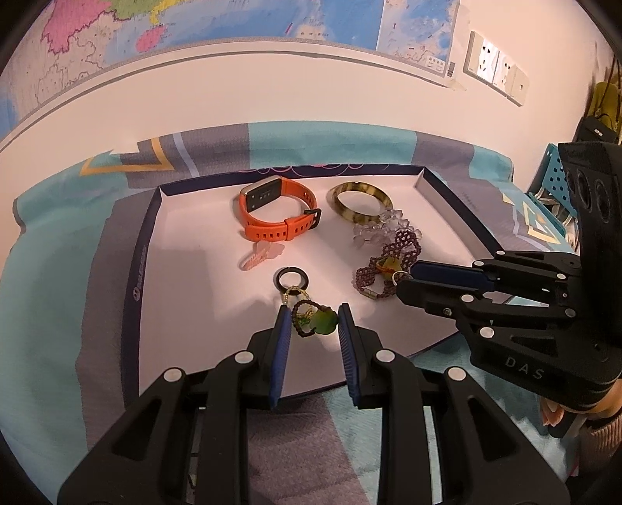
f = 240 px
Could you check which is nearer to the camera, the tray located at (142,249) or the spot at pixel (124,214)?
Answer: the tray located at (142,249)
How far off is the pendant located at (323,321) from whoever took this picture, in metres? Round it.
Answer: around 0.12 metres
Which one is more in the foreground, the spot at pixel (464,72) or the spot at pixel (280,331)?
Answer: the spot at pixel (280,331)
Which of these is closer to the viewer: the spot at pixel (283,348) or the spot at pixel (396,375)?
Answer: the spot at pixel (396,375)
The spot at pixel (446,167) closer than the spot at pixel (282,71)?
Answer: no
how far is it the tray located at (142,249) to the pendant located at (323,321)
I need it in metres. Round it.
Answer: around 0.13 metres
